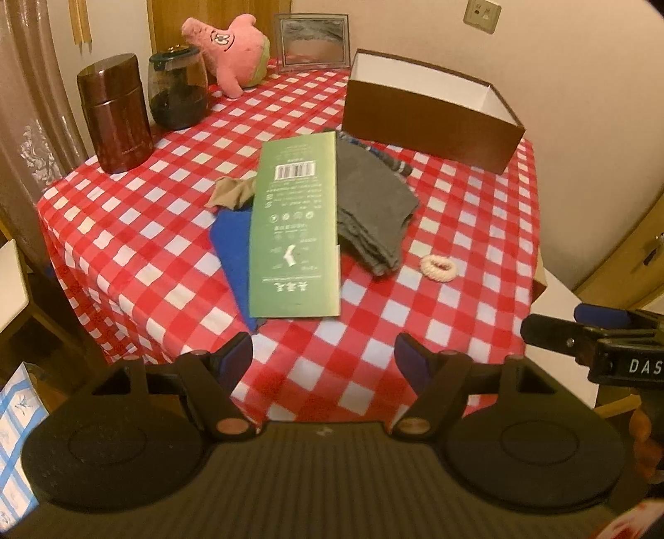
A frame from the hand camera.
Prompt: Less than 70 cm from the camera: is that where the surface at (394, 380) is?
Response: yes

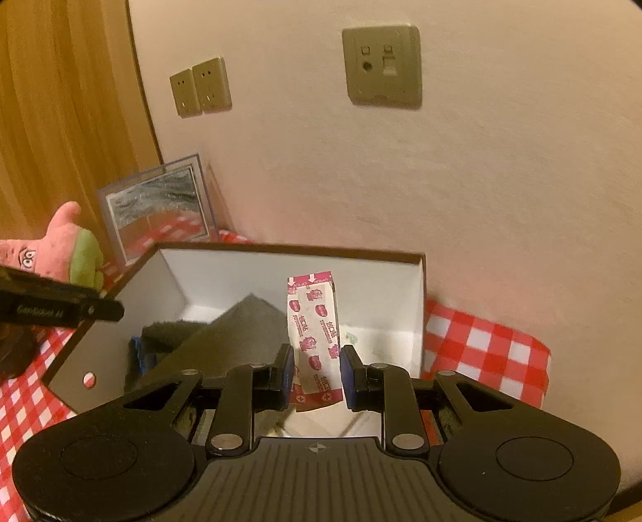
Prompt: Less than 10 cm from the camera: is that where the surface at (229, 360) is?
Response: no

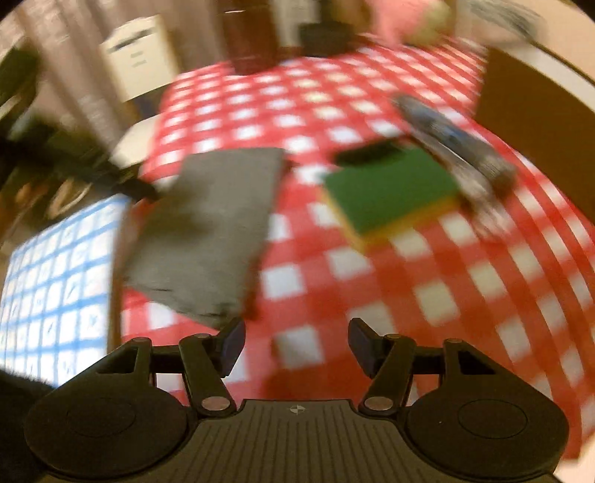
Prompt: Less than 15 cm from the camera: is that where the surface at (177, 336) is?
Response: no

